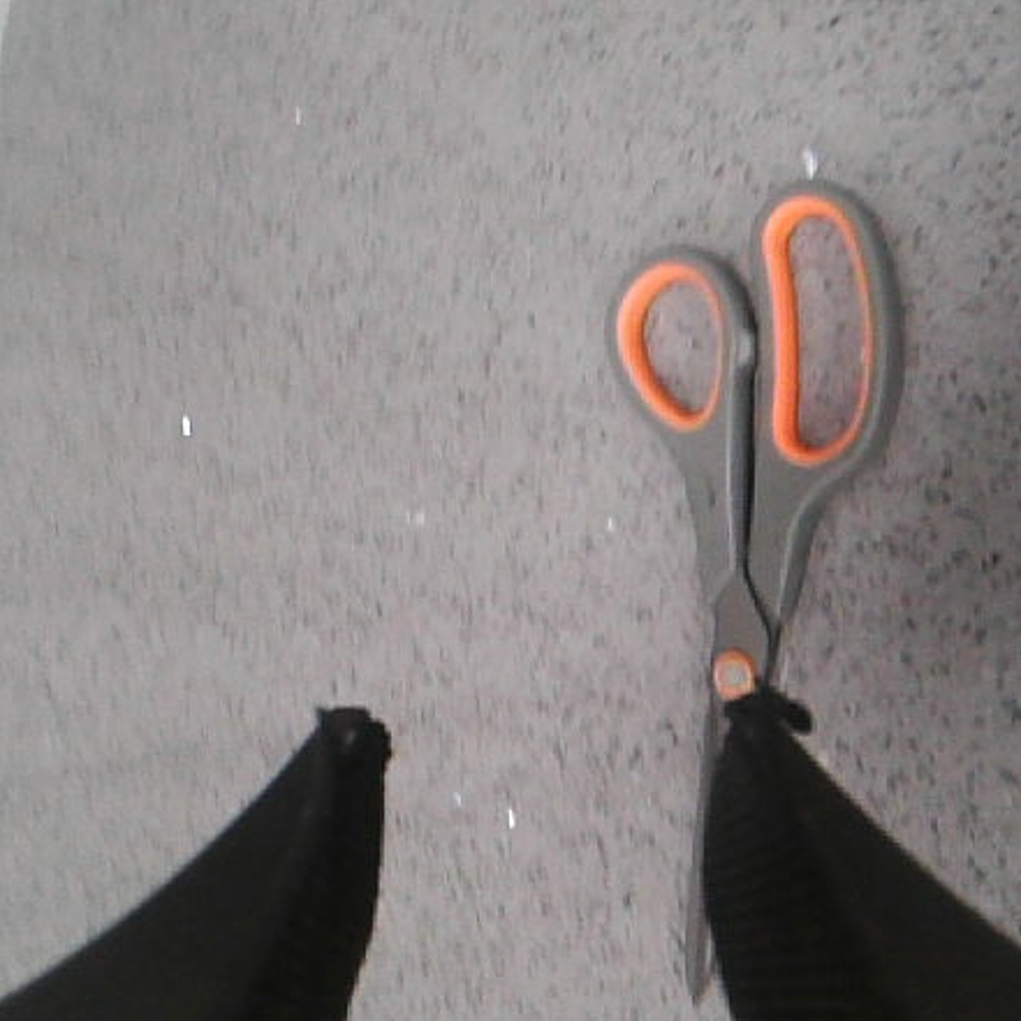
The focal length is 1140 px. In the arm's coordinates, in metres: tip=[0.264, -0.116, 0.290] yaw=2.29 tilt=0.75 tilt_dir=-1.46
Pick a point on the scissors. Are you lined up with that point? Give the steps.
Scissors: at (762, 485)
Spot straight below the gripper: (990, 661)
Offset right in the picture ≈ -0.051 m
Offset up in the picture ≈ 0.038 m
Picture right, in the arm's axes = (cos(yaw), sin(yaw)) = (cos(2.29), sin(2.29)) = (-0.659, 0.752)
Picture up, in the arm's axes = (-sin(yaw), cos(yaw)) = (-0.752, -0.659)
Move = offset right × picture right + offset up × picture up = -0.051 × (-0.659, 0.752) + 0.038 × (-0.752, -0.659) = (0.005, -0.063) m
Target = tip + move = (0.264, -0.116) + (0.005, -0.063) = (0.269, -0.179) m
Distance to move = √(0.005² + (-0.063)²) = 0.063 m
Lined up (within 0.02 m)? 0.063 ≥ 0.02, so no
